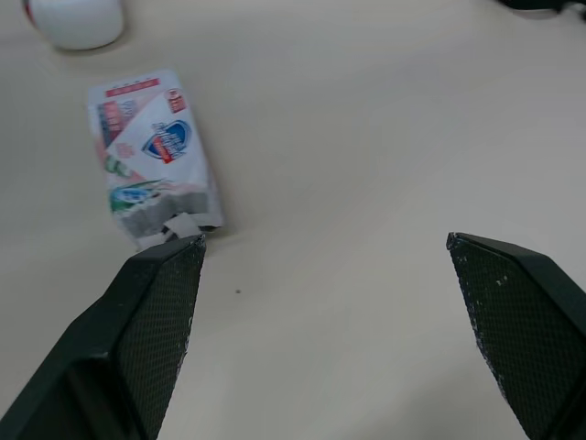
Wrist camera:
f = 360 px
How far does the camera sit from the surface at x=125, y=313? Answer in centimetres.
Roughly 6 centimetres
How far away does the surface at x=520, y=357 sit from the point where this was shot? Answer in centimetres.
Roughly 7 centimetres
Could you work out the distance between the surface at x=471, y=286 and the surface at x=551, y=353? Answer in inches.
Roughly 1 inch
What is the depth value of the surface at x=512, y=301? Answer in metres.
Roughly 0.07 metres
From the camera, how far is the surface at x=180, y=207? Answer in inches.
Roughly 7 inches
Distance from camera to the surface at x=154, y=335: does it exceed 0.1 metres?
No
